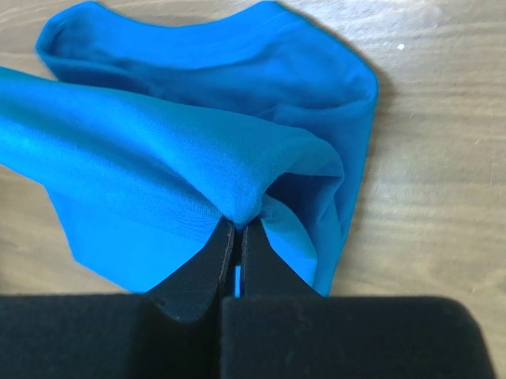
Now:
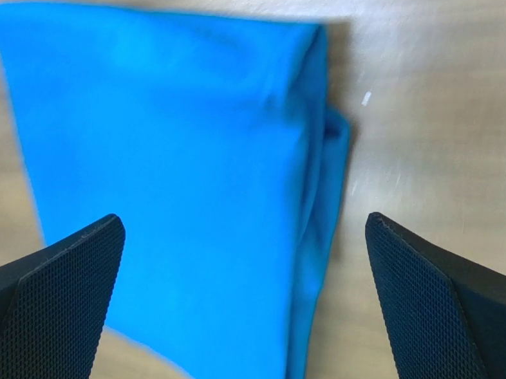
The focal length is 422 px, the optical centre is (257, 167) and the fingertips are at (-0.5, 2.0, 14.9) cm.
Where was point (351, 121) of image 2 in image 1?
[380, 75]
